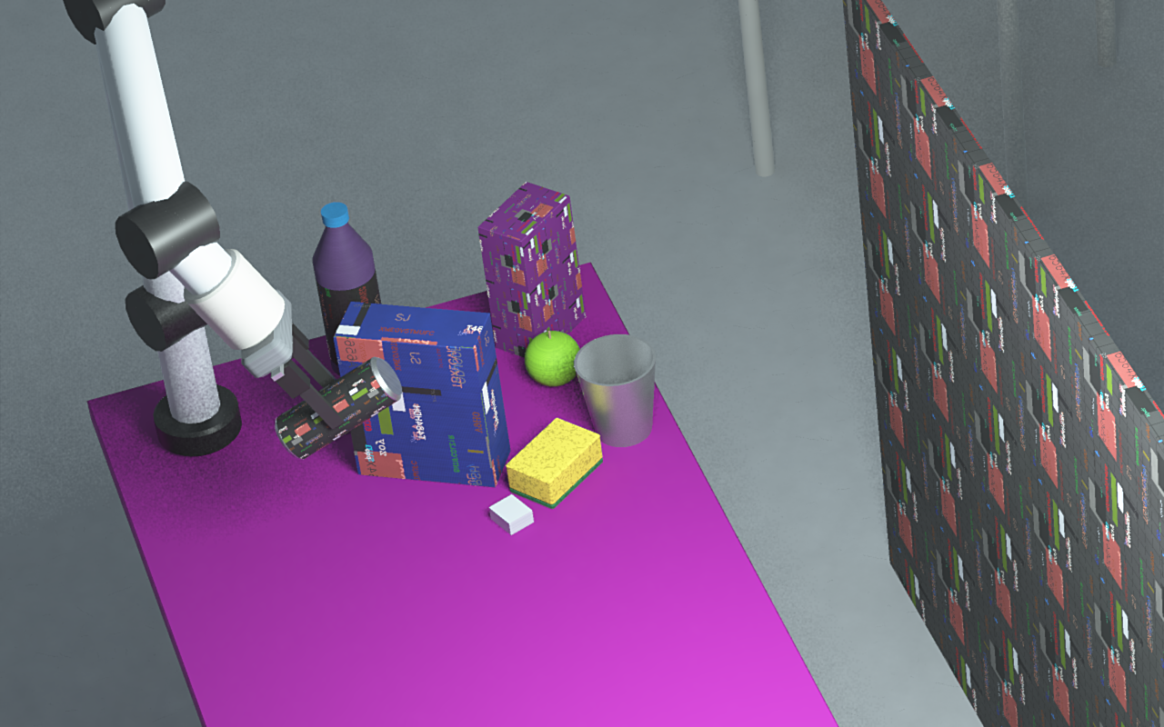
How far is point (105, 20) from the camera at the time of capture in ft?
14.903

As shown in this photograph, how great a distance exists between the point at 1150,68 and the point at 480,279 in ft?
3.381

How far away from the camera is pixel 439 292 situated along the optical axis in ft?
20.036

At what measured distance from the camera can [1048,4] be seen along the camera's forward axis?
6490 mm

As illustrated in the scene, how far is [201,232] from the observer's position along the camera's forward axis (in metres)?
4.485

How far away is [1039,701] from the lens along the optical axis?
197.93 inches

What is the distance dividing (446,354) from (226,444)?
34.0 centimetres

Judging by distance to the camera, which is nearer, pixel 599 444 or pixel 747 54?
pixel 599 444

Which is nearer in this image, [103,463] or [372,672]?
[372,672]

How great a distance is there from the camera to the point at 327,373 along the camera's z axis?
4.656m

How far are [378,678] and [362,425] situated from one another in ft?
1.109

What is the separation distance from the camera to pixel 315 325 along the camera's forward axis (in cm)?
607.8

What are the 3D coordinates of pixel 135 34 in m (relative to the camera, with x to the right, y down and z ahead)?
(-0.461, -0.340, 4.544)

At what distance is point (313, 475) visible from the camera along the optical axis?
16.012ft

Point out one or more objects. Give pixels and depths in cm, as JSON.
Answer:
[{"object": "block", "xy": [511, 514], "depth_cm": 476.7}, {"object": "box", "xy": [531, 267], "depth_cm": 491.8}]

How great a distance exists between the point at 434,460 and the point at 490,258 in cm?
25.4

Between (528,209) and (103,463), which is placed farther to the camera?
(103,463)

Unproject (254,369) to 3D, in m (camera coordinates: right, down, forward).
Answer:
(-0.338, 0.006, 4.550)
